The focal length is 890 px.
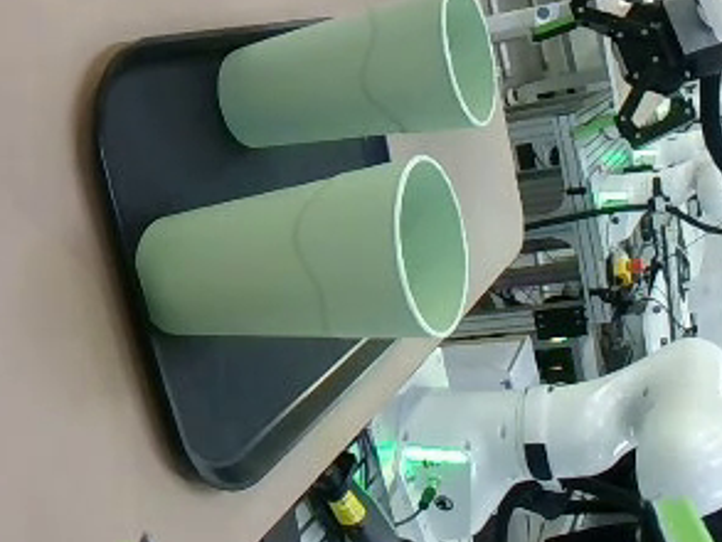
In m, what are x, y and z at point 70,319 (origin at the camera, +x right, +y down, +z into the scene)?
(-0.141, 0.024, 0.418)

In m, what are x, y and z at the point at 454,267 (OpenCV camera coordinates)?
(0.048, -0.002, 0.458)

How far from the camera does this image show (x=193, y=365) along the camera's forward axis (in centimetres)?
50.2

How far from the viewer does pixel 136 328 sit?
0.46 meters

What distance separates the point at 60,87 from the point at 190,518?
0.24 metres

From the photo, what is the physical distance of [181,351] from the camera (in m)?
0.49

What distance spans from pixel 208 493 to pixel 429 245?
196 millimetres

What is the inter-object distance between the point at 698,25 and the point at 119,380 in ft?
1.63

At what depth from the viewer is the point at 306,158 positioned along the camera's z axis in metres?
0.65

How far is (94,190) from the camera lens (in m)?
0.44

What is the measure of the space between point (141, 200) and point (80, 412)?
12.1 cm

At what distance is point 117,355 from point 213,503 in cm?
11.7

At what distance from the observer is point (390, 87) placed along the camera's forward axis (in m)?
0.49

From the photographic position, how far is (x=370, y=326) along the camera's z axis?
414 mm

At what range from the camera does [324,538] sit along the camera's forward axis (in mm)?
888

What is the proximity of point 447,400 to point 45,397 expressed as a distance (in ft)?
2.32

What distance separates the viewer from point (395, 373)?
0.76 m

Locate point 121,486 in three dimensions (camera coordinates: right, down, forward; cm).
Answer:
(-12.3, 11.1, 44.1)
